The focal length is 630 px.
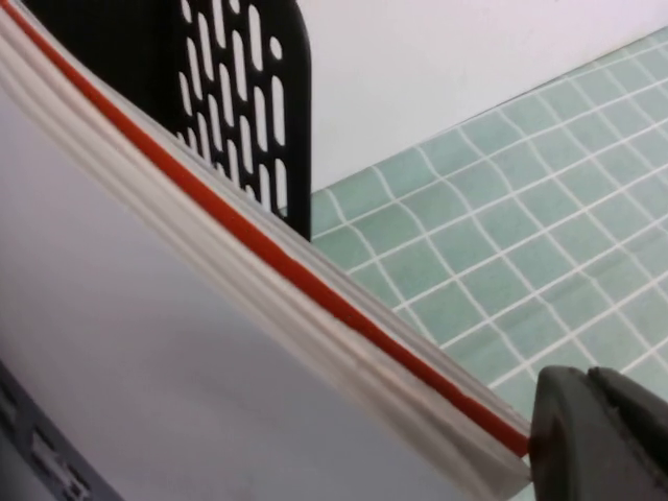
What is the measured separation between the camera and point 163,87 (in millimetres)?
293

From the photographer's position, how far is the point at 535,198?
0.535m

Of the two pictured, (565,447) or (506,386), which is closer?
(565,447)

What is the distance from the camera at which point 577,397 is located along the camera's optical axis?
3.95 inches

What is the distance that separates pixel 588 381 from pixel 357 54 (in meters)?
0.332

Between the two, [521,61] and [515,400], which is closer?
[515,400]

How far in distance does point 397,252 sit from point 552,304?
12.3cm

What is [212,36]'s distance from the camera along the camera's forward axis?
9.73 inches

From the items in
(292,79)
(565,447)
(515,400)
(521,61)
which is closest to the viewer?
(565,447)

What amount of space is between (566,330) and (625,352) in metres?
0.046

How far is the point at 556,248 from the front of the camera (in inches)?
20.09

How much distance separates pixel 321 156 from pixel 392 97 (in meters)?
0.067

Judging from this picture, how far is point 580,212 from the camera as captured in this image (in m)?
0.536

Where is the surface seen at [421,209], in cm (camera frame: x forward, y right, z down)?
(51.1, 6.8, -3.9)

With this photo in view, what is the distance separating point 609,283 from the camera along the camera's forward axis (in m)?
0.502

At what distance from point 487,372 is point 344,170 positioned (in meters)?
0.190

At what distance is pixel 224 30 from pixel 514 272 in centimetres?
32.5

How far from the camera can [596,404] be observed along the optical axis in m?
0.098

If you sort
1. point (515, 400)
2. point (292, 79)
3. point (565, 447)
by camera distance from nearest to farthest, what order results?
point (565, 447), point (292, 79), point (515, 400)

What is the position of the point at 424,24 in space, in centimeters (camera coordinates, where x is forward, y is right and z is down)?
(42.1, 5.8, -15.3)

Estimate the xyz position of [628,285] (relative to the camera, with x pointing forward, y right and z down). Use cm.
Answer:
(50.4, 23.0, 2.2)

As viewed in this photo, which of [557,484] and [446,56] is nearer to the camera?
[557,484]

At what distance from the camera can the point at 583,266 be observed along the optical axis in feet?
1.658
